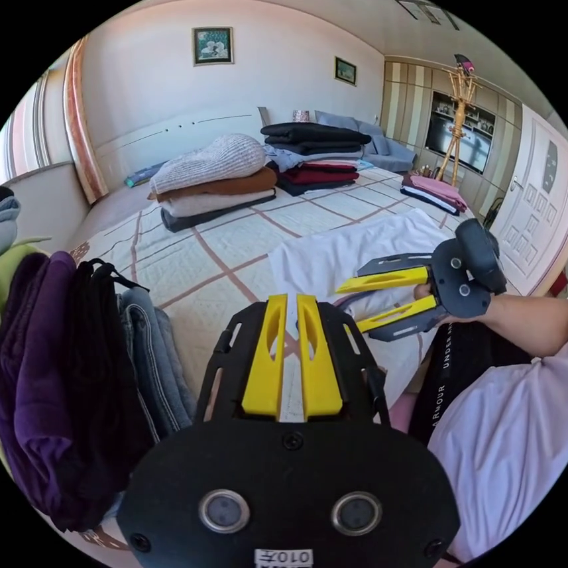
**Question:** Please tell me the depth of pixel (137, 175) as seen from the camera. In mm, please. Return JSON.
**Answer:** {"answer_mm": 1208}

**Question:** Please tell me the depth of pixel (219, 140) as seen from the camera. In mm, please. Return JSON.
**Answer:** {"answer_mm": 472}

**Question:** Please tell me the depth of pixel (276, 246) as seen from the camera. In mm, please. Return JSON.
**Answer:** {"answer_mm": 399}

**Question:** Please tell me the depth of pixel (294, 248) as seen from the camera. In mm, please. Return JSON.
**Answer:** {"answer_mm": 393}

